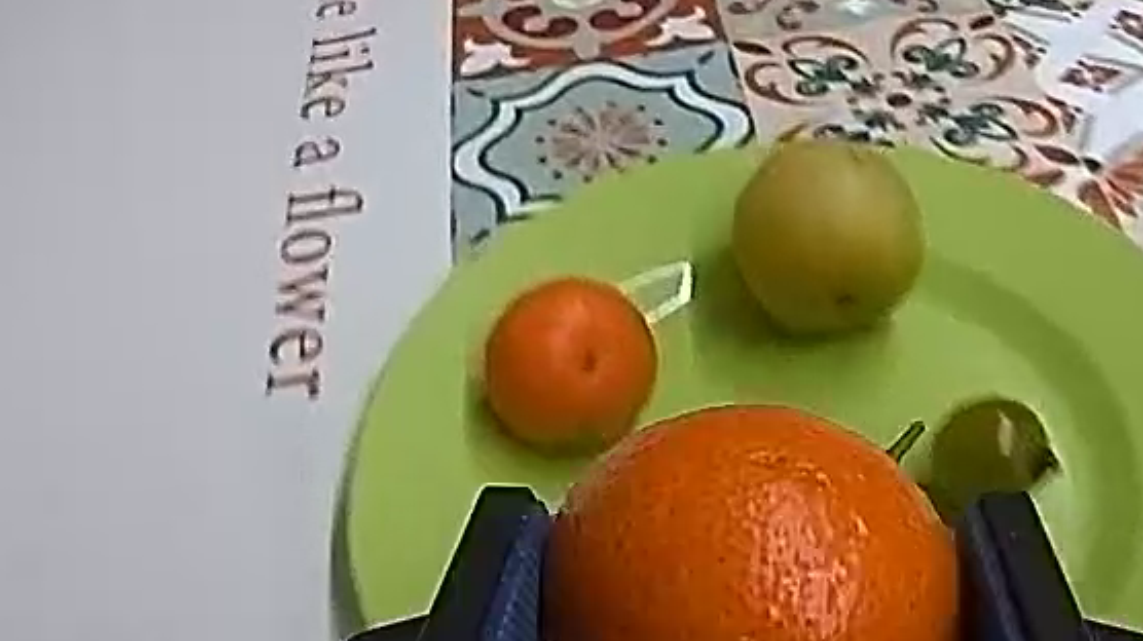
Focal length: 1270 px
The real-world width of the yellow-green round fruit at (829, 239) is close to 4.8 centimeters.
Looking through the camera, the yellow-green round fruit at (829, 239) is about 31.2 centimeters away.
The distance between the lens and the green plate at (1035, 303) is 33.3 centimeters.
